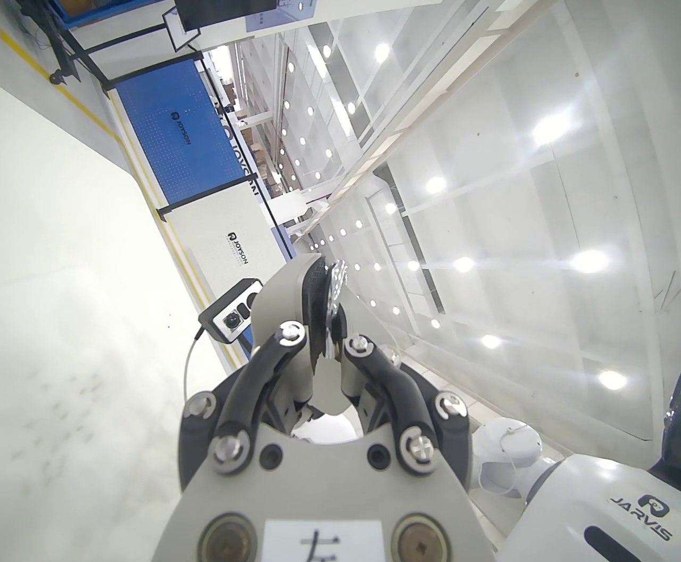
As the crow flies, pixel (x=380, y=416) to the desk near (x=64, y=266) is 35 cm.
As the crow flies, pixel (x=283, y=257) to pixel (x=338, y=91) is 430 cm.
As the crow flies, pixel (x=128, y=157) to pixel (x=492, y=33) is 465 cm.
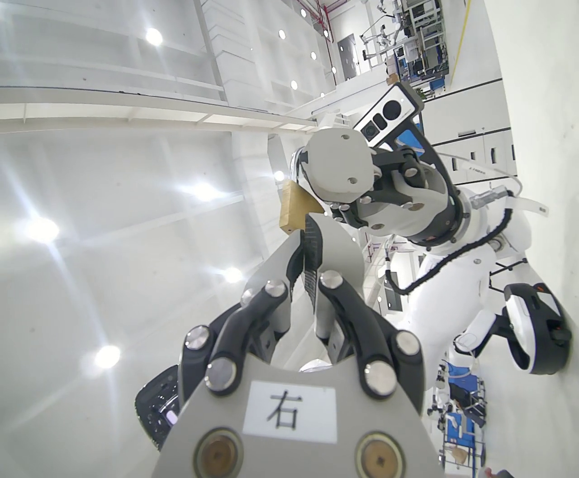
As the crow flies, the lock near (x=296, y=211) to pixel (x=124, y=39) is 395 cm.
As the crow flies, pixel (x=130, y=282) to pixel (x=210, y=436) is 298 cm.
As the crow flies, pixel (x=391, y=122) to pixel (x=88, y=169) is 298 cm.
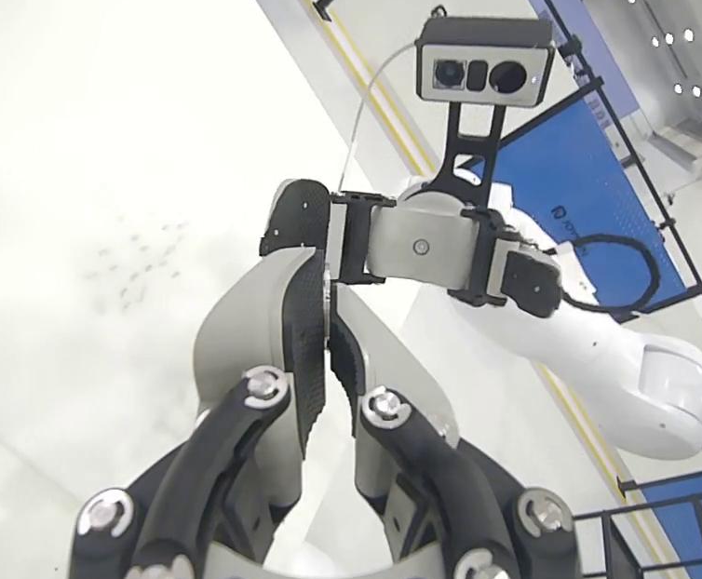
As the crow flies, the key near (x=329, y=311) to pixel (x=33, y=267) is 23 cm.
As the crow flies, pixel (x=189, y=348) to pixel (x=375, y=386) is 26 cm.
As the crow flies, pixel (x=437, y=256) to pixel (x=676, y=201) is 662 cm.
